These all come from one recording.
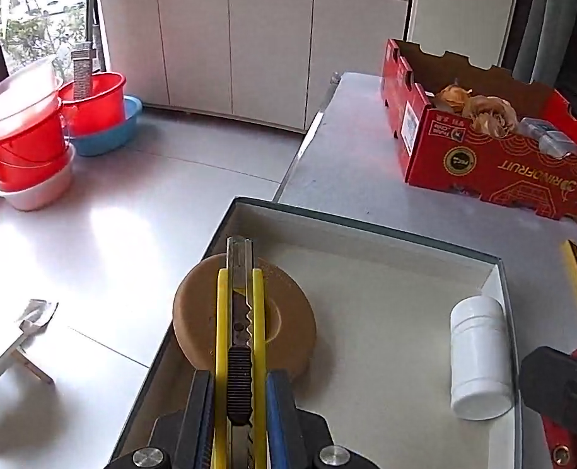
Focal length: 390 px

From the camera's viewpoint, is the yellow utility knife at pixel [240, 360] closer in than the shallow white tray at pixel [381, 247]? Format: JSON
{"estimate": true}
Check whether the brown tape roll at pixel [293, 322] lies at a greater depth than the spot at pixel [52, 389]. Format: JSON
{"estimate": false}
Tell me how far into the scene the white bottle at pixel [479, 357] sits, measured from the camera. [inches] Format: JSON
{"estimate_in": 7.7}
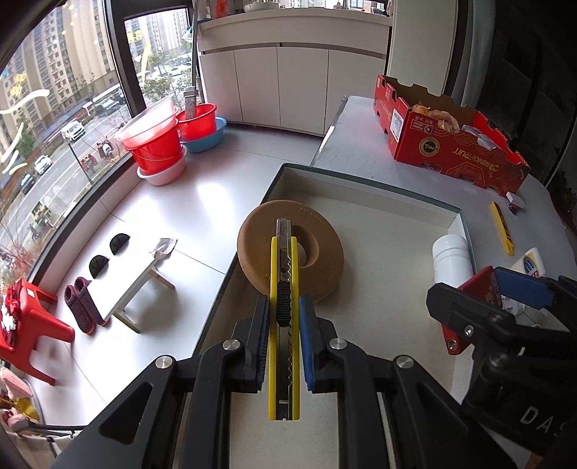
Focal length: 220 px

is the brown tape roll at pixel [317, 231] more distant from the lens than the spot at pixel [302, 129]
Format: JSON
{"estimate": false}
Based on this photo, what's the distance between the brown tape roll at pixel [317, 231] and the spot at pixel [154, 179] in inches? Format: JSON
{"estimate_in": 47.7}
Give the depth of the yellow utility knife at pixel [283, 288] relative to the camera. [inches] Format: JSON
{"estimate_in": 4.9}
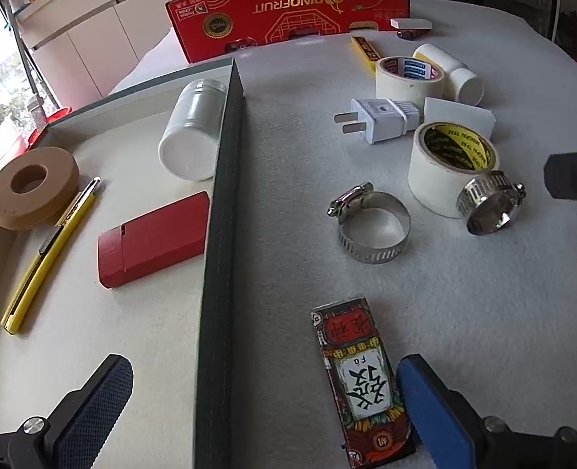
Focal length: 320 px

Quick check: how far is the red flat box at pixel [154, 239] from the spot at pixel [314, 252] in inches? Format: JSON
{"estimate_in": 3.2}
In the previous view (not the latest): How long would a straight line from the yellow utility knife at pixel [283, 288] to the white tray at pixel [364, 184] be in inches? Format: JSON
{"estimate_in": 5.8}
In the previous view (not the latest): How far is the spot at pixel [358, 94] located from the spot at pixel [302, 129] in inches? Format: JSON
{"estimate_in": 16.9}
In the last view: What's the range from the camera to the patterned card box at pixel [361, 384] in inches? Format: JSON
{"estimate_in": 3.8}
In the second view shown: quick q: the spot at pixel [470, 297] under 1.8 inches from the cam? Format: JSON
{"estimate": false}
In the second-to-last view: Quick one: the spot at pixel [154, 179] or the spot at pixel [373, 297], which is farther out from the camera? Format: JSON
{"estimate": "spot at pixel [154, 179]"}
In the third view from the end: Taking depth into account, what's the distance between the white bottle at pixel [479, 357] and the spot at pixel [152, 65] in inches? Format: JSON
{"estimate_in": 61.2}
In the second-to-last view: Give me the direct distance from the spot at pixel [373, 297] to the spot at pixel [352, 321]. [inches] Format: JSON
{"estimate_in": 1.2}
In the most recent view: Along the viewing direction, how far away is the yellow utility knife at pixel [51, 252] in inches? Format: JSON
{"estimate_in": 6.5}
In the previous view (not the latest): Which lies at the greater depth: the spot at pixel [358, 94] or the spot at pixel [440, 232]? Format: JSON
{"estimate": "spot at pixel [358, 94]"}
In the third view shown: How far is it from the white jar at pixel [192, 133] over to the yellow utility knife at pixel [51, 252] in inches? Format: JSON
{"estimate_in": 4.8}
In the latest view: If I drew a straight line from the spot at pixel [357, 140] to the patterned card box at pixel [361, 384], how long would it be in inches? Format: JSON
{"estimate_in": 5.9}
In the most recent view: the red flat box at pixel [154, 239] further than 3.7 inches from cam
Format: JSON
{"estimate": true}
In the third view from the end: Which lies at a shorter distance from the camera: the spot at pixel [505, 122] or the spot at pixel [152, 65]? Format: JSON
{"estimate": "spot at pixel [505, 122]"}
